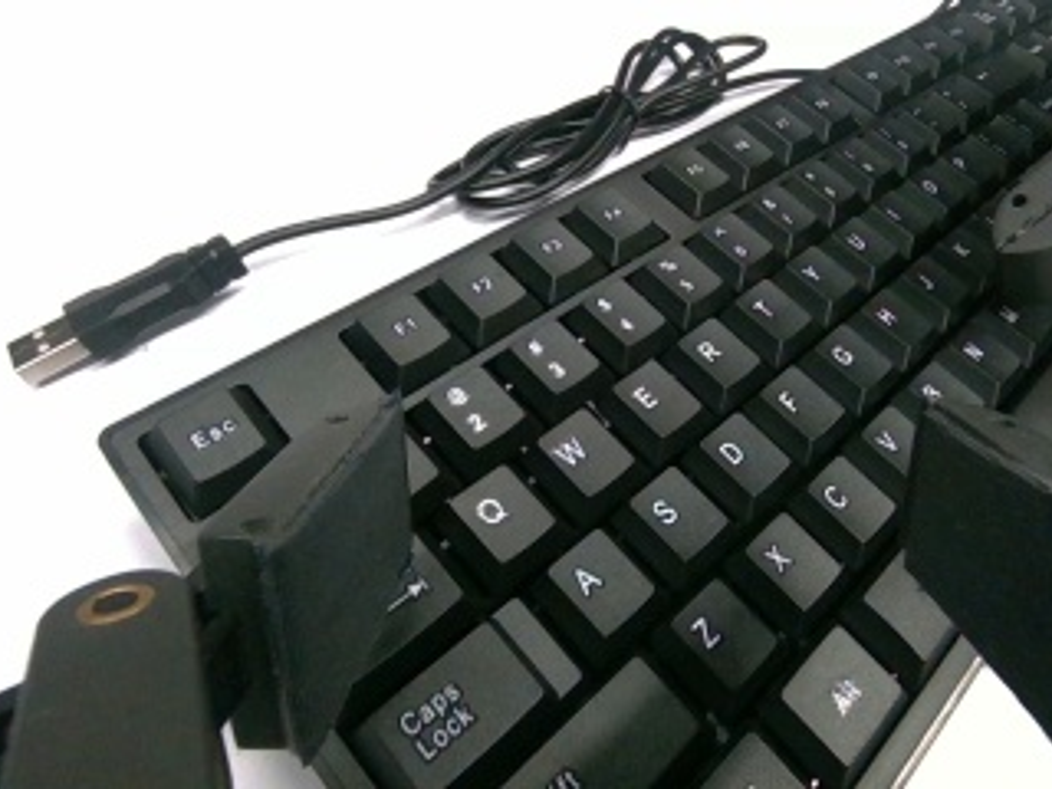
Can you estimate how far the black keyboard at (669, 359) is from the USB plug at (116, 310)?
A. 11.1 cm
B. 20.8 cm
A

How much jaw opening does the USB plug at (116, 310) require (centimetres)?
1.2 cm

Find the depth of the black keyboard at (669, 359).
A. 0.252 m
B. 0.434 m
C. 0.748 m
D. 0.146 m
D

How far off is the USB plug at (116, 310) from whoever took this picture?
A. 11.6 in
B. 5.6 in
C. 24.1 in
B

